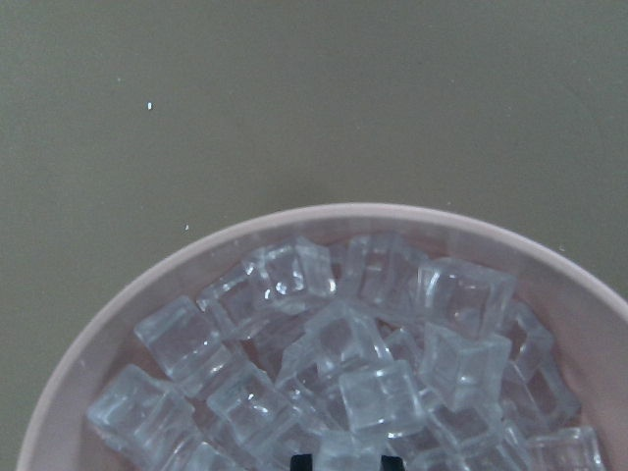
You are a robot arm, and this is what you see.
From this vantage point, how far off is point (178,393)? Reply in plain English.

Looks like 6.2 in.

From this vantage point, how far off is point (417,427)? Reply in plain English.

Looks like 6.2 in.

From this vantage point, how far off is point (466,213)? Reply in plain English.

Looks like 8.3 in.

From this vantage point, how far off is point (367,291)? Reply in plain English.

Looks like 6.1 in.

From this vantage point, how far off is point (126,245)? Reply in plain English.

Looks like 8.8 in.

